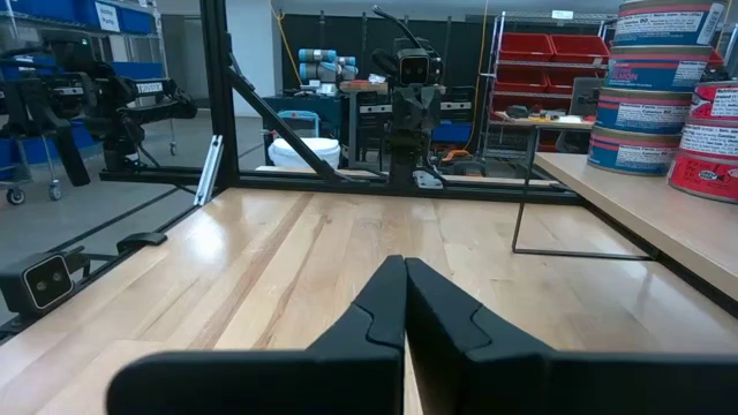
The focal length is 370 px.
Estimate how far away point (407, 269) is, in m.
0.097
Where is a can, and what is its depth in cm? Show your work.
Location: (637, 111)
Edges: (642, 131), (644, 91)
Size in pixels = √((644 − 642)² + (131 − 91)²) = 40 px
Real size ≈ 3.9 cm
Depth = focal length × real size ÷ size in pixels = 370 × 3.9 ÷ 40 = 36.1 cm
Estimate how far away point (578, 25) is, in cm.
375.4
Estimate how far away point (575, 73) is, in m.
3.697
